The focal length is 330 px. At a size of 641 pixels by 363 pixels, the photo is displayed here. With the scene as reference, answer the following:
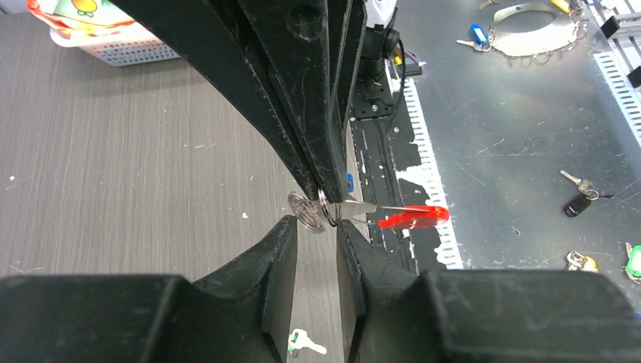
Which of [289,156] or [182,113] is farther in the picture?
[182,113]

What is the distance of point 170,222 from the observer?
524 millimetres

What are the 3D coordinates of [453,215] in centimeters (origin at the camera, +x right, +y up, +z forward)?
(20.6, -4.9, 50.5)

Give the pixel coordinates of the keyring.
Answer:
(305, 209)

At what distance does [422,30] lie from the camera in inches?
24.92

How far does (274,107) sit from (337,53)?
0.032m

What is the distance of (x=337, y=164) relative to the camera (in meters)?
0.121

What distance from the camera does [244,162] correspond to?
0.554 metres

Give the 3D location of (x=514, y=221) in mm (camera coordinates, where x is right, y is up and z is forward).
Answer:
(297, -59, 496)

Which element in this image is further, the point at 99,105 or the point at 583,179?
the point at 99,105

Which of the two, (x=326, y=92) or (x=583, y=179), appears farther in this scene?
(x=583, y=179)

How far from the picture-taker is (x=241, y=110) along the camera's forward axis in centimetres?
10.0

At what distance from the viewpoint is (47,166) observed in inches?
22.42

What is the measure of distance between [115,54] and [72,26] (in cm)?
7.0

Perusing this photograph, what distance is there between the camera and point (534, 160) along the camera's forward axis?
52.8 centimetres

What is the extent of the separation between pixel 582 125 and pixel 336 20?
2.041 feet

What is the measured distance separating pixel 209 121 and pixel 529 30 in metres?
0.626

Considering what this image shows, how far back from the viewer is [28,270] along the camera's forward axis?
1.667 feet
